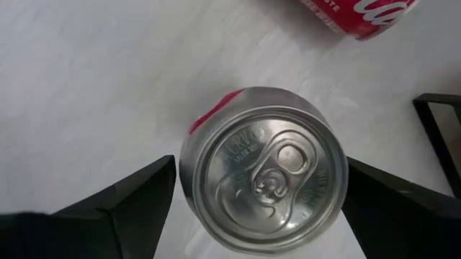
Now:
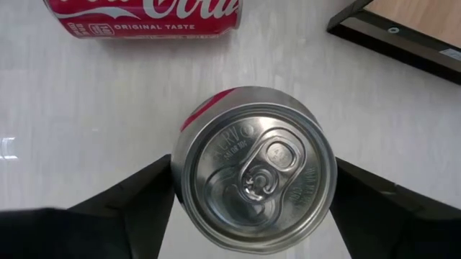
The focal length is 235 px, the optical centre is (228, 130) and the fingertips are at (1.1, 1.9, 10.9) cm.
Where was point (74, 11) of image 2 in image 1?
out of view
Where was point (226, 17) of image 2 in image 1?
[368, 24]
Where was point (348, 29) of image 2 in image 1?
[429, 111]
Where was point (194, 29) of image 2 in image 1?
[335, 12]
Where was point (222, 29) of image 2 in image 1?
[353, 31]
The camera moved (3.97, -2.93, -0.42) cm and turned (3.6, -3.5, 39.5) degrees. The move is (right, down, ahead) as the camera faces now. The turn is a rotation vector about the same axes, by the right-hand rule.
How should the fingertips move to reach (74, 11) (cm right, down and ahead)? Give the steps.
In image 1: out of view, so can't triangulate
Estimated depth ≈ 13.9 cm
Right of the camera ≈ -9.3 cm
Down from the camera ≈ -7.2 cm
Offset = (right, down, depth) − fingertips = (-9.3, -7.2, 13.9) − (1.1, 1.9, 10.9) = (-10.4, -9.1, 3.0) cm
Between the fingers? no
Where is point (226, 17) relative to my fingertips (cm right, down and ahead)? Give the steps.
In image 1: (368, 24)
Lens distortion: small
Without the rotation = (368, 24) rotated by (-3.6, 3.5, -39.5) degrees = (286, -30)
Parallax in x = 286 − 226 = 60 px
Pixels from centre = 286 − 228 = 58 px
Depth = (focal length × move right − pixels from centre × move ahead) / parallax = (235 × 3.97 − 58 × (-0.42)) / 60 = (932.95 − (-24.36)) / 60 = 957.31 / 60 = 16.0 cm
Right of the camera = (x − centre x) × depth / focal length = (226 − 228) × 16.0 / 235 = -0.1 cm
Down from the camera = (y − centre y) × depth / focal length = (17 − 130) × 16.0 / 235 = -7.7 cm
Offset = (right, down, depth) − fingertips = (-0.1, -7.7, 16.0) − (1.1, 1.9, 10.9) = (-1.2, -9.6, 5.1) cm
Between the fingers? no
